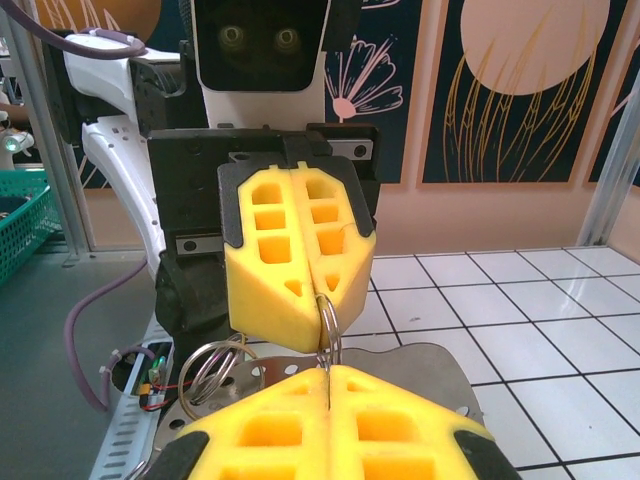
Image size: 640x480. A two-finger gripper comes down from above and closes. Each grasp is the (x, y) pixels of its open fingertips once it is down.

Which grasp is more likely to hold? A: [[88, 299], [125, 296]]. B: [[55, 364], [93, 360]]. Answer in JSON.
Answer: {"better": "B", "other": "off_balance"}

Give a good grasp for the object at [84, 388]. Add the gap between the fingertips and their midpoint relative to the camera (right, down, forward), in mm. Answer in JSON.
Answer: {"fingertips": [[77, 324], [108, 320]], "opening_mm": 26, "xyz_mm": [-213, 74, 368]}

